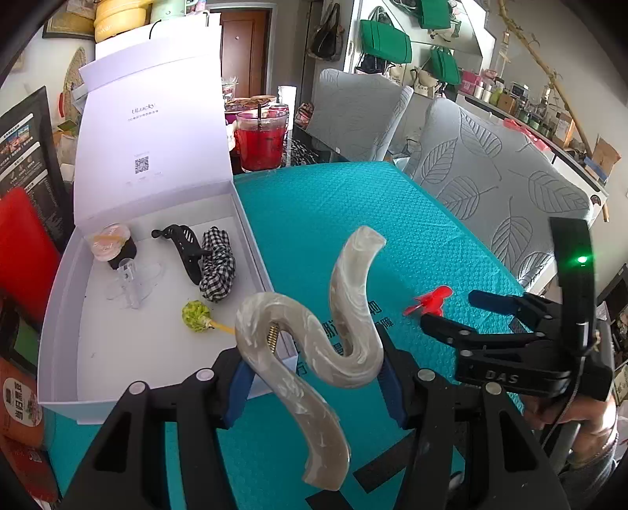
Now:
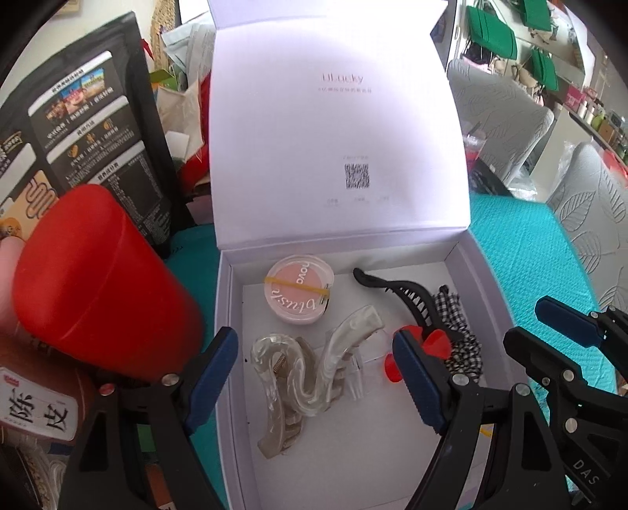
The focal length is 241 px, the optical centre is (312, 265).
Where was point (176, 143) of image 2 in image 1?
[67, 171]
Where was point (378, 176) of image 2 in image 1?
[155, 162]
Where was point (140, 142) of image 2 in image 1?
[45, 170]
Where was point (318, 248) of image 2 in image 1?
[124, 215]
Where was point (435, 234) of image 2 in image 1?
[201, 191]
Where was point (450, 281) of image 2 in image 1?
[233, 228]
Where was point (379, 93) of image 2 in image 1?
[162, 110]
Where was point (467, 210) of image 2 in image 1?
[228, 166]
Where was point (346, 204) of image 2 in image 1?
[135, 183]
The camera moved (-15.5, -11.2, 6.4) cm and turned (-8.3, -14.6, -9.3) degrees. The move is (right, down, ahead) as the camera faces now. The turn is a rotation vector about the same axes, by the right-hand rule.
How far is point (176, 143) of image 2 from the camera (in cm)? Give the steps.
In image 1: (67, 171)
Lens distortion: too large to triangulate
Estimated depth: about 19.7 cm
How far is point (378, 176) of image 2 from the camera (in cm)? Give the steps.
In image 1: (155, 162)
Lens distortion: too large to triangulate
Estimated depth: about 17.3 cm
